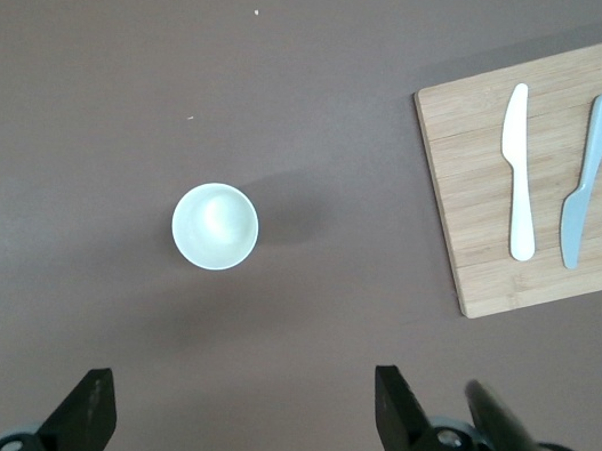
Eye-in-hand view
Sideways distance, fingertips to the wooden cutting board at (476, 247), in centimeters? right: 21.7
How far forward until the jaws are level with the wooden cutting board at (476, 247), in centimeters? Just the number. 27.5
